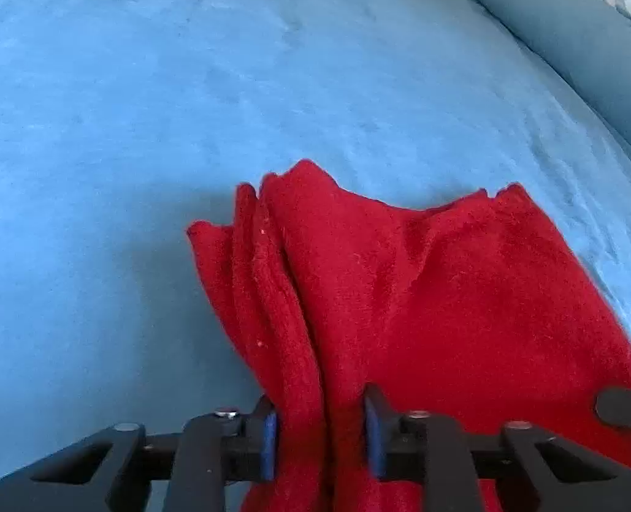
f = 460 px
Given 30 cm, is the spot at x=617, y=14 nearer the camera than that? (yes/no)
no
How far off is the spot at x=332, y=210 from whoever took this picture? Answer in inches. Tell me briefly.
The spot at x=332, y=210 has a depth from the camera of 7.9 in.
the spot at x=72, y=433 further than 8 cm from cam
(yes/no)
yes
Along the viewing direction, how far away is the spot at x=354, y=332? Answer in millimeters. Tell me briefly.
The distance between the lens and the spot at x=354, y=332 is 164 mm.
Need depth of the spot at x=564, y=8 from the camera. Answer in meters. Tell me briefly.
From the lens, the spot at x=564, y=8 is about 0.633 m away.
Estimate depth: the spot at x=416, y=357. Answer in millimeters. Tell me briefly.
The range from the camera to the spot at x=416, y=357 is 182 mm.
